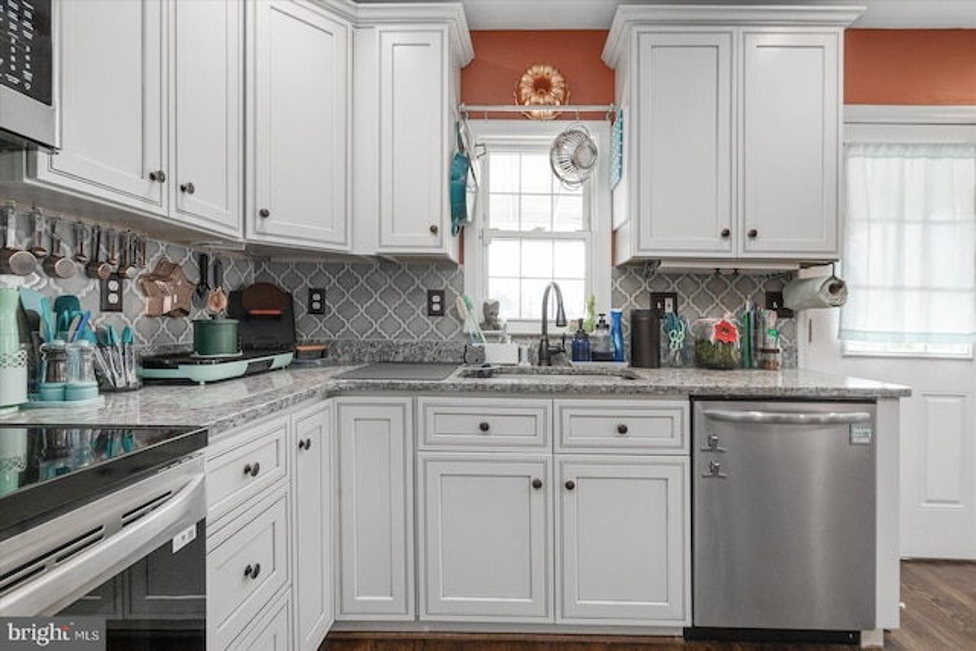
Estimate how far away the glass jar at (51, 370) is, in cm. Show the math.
Edge pixels: (54, 339), (52, 401)
Real size ~ 15.6 cm
Size in the image = sqrt((54 - 52)**2 + (401 - 339)**2) = 62 px
Focal length ~ 550 px
Distance from the camera = focal length * real size / size in the image = 550 * 15.6 / 62 = 138.4 cm
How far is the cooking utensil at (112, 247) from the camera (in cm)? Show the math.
Edge pixels: (112, 228), (112, 266)
Real size ~ 12.2 cm
Size in the image = 266 - 228 = 38 px
Distance from the camera = focal length * real size / size in the image = 550 * 12.2 / 38 = 176.6 cm
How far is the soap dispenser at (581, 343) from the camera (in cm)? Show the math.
Edge pixels: (580, 318), (581, 362)
Real size ~ 20.0 cm
Size in the image = sqrt((581 - 580)**2 + (362 - 318)**2) = 44 px
Distance from the camera = focal length * real size / size in the image = 550 * 20.0 / 44 = 250.0 cm
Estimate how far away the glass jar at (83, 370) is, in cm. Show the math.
Edge pixels: (81, 339), (81, 401)
Real size ~ 15.9 cm
Size in the image = 401 - 339 = 62 px
Distance from the camera = focal length * real size / size in the image = 550 * 15.9 / 62 = 141.0 cm
